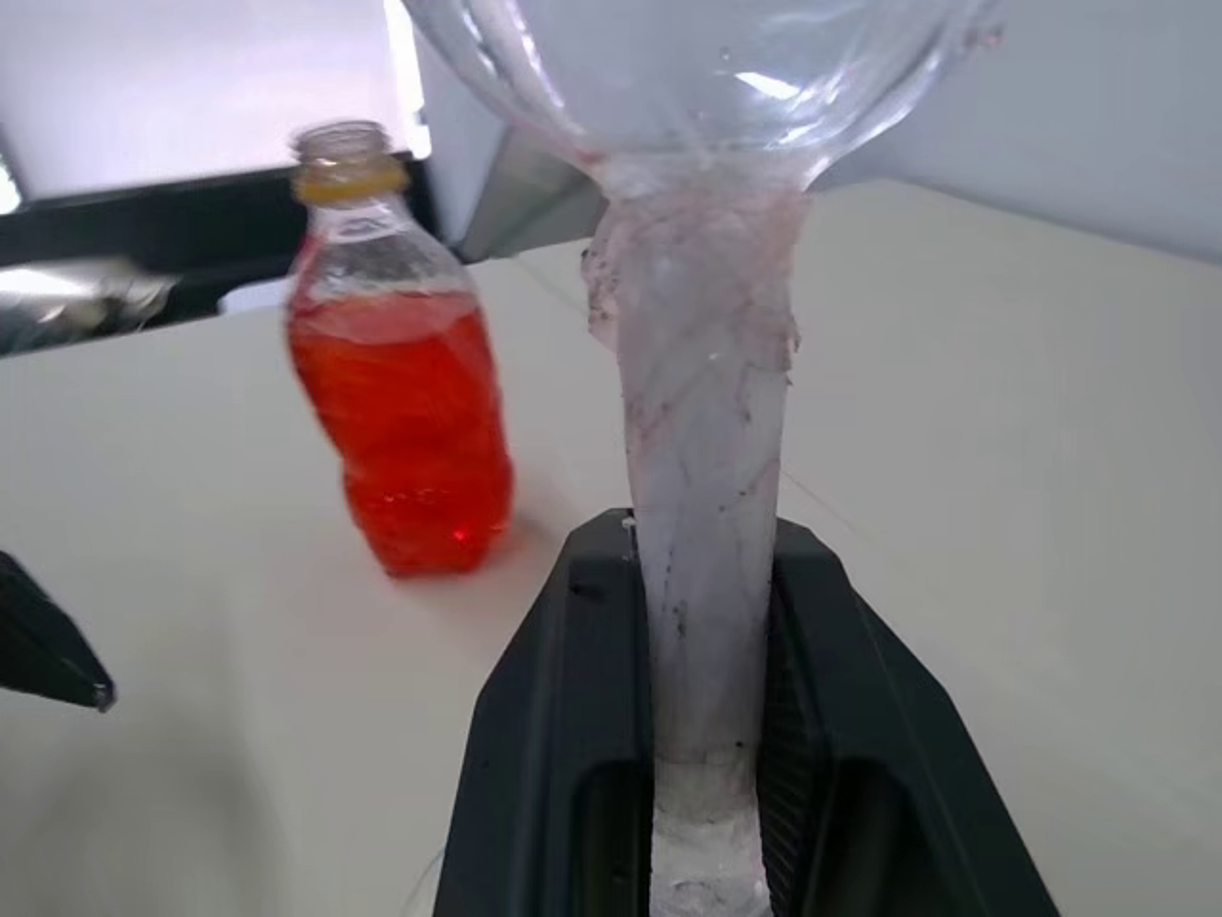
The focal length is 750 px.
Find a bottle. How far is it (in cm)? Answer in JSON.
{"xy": [388, 335], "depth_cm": 22.9}
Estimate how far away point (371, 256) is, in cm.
22.5
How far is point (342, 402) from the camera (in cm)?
23.9
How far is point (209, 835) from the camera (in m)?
0.206
